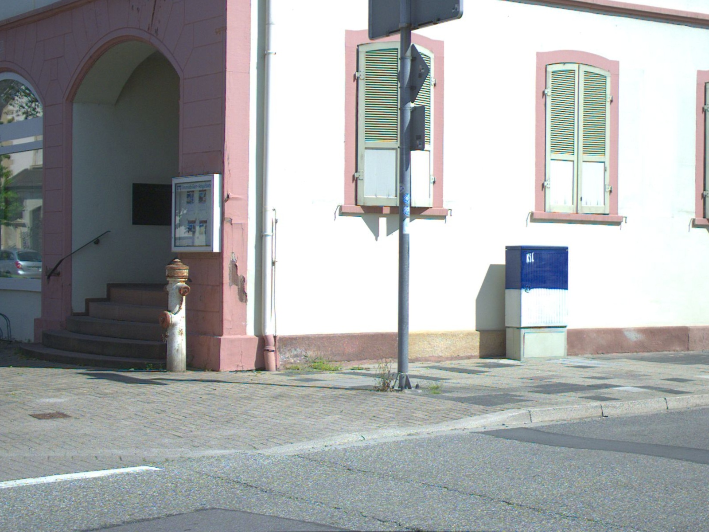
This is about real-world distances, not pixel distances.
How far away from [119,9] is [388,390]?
6753mm

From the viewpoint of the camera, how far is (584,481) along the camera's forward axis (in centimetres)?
1024

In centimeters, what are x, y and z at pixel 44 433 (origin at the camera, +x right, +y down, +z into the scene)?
(-247, 133, 1215)

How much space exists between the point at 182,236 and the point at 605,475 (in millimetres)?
11286

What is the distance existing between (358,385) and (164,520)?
22.7 ft

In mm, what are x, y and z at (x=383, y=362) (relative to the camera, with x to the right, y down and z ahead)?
(332, 1106, 17574)

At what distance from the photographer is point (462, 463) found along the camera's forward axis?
11.3m

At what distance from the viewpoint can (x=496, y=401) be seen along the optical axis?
47.1 ft

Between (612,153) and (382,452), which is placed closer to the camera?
(382,452)

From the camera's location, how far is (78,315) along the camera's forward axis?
20174 mm

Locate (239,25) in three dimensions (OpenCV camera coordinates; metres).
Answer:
(-1.25, -2.60, 16.55)

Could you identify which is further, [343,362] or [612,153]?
[612,153]

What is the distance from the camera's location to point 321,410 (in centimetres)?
1370

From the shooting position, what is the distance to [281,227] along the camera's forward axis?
1678cm

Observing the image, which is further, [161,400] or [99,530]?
[161,400]

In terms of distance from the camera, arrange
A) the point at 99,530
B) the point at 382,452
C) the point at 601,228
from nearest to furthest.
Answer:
the point at 99,530
the point at 382,452
the point at 601,228

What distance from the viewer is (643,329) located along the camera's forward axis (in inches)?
780

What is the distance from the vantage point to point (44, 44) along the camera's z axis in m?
21.1

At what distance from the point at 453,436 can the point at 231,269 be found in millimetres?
4927

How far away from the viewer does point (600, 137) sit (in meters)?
19.4

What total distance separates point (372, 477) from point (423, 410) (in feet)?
10.5

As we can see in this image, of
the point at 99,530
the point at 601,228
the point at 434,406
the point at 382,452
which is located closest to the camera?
the point at 99,530

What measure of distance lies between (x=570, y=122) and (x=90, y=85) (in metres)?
6.25
